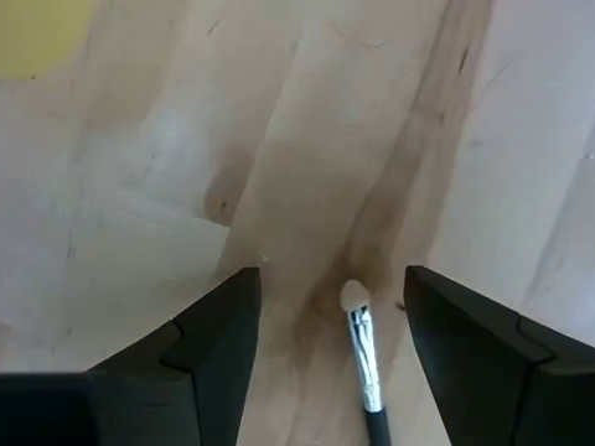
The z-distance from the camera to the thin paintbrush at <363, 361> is 11.5 cm.
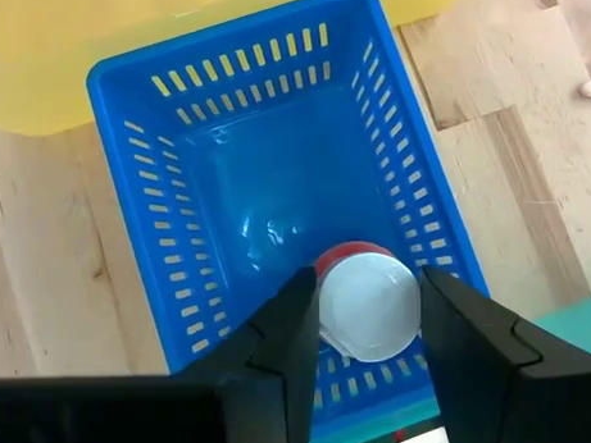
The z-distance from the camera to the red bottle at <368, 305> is 10.0 cm.
